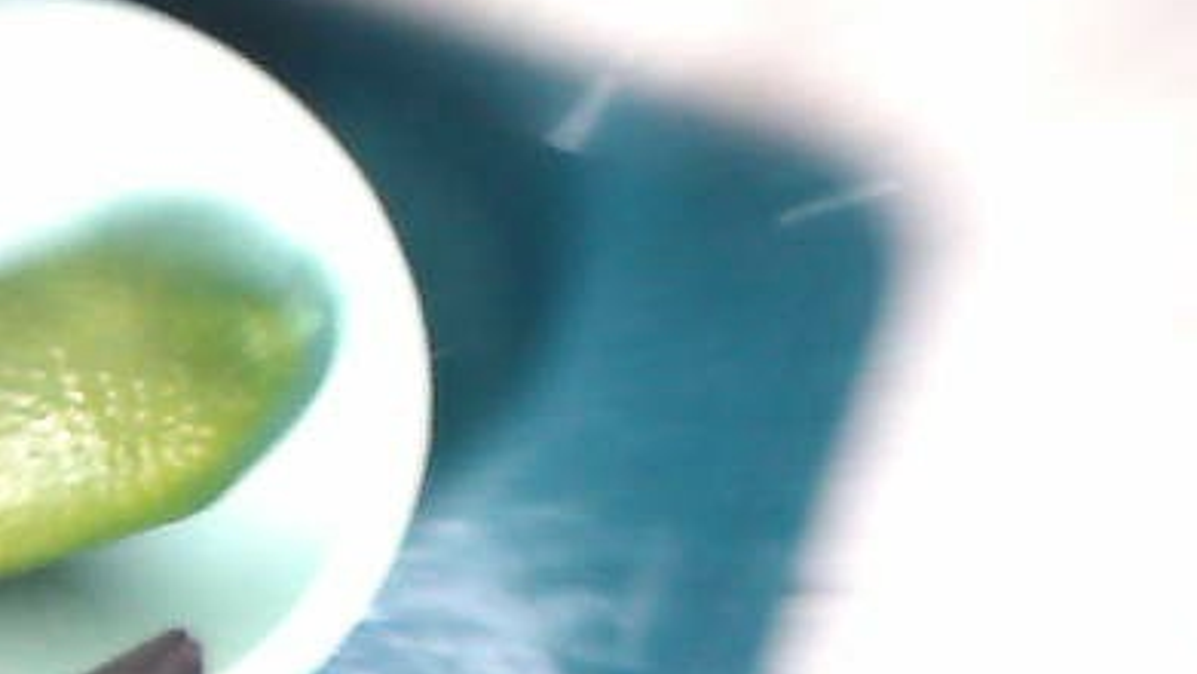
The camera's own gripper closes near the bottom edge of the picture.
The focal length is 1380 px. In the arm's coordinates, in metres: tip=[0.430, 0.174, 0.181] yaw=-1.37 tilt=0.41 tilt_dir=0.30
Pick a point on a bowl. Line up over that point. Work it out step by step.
Bowl: at (350, 252)
Going straight down, the gripper lands at: (736, 517)
Offset right in the image: about -0.070 m
Offset up in the image: about 0.049 m
Image right, in the arm's axes = (cos(yaw), sin(yaw)) = (cos(-1.37), sin(-1.37)) = (0.199, -0.980)
Image up, in the arm's axes = (-sin(yaw), cos(yaw)) = (0.980, 0.199)
Move = offset right * image right + offset up * image up = -0.070 * (0.199, -0.980) + 0.049 * (0.980, 0.199) = (0.034, 0.078) m
Goal = tip + move = (0.430, 0.174) + (0.034, 0.078) = (0.464, 0.252) m
Distance to move = sqrt(0.034^2 + 0.078^2) = 0.085 m
Lined up to begin with (within 0.02 m)? 0.085 >= 0.02, so no
